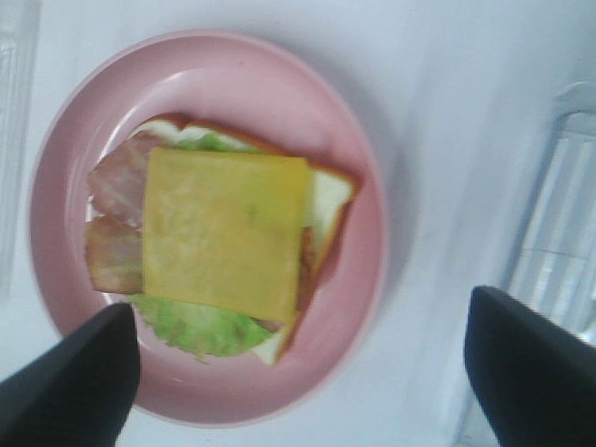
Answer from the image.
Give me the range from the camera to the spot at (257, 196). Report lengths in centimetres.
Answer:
The camera is 24.5 cm from the spot at (257, 196).
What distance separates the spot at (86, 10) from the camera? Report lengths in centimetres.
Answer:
28.7 cm or so.
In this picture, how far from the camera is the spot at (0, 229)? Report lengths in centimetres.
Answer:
It's roughly 32.7 cm from the lens.
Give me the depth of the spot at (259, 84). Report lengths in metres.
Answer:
Roughly 0.259 m from the viewpoint.
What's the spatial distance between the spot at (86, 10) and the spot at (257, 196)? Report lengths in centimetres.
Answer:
Straight line: 15.7 cm.
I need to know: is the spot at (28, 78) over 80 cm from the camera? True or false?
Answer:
False
